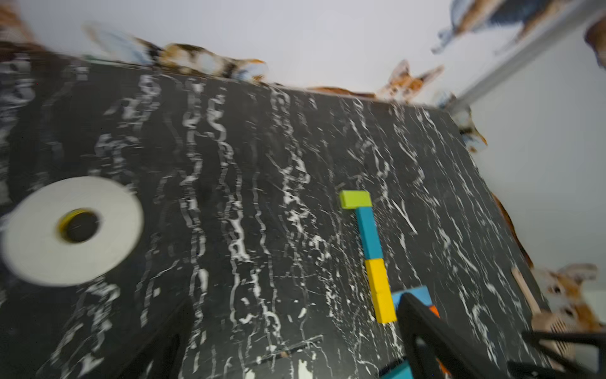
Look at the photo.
What's the sideways correction so the jaws line up with the yellow block at (375, 265)? Answer: right 0.135 metres
What's the sideways correction so the jaws line up with the lime green block at (354, 199)? Answer: right 0.109 metres
What's the sideways correction so the jaws line up with the teal block at (369, 234)? Answer: right 0.130 metres
Depth to the lime green block at (354, 199), please. Answer: around 0.396 metres
